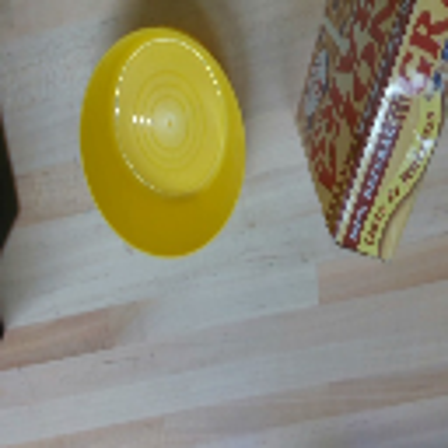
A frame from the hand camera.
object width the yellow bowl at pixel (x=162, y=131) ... 0.117 metres.
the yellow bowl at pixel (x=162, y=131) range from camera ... 0.333 metres.
